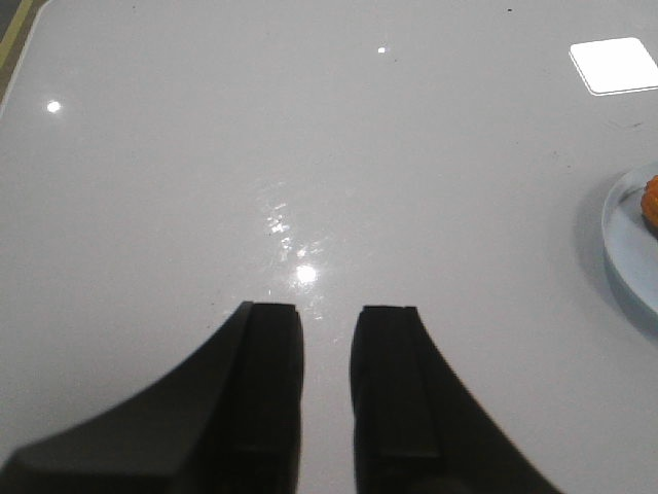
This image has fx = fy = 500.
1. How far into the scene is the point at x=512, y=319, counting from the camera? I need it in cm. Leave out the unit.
39.8
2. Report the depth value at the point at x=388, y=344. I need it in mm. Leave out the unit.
98
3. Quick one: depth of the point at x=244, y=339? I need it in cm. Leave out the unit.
9.8
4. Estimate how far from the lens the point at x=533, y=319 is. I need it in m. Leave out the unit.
0.397
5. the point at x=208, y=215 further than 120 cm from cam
No
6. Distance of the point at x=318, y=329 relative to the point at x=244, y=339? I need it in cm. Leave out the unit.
31.3
